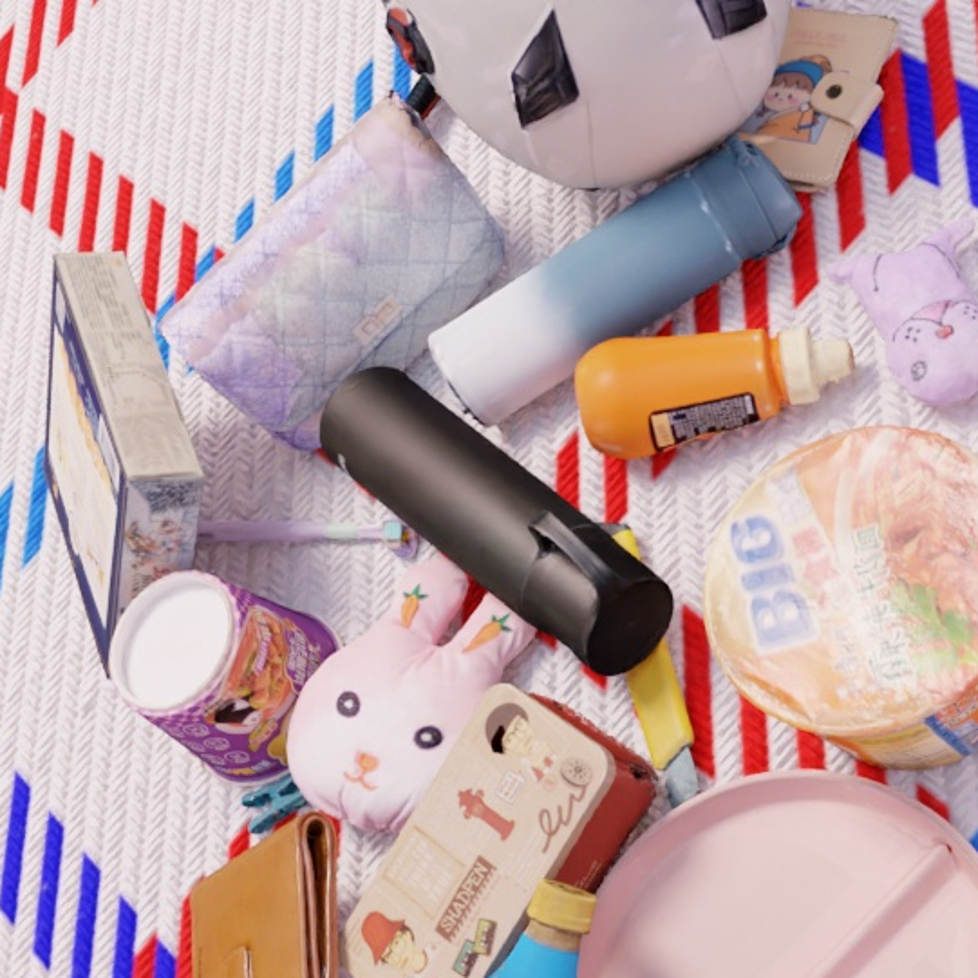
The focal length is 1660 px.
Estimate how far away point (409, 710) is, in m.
0.878
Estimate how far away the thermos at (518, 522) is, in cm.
89.8
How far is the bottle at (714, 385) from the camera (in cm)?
90.0
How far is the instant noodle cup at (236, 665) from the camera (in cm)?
93.1
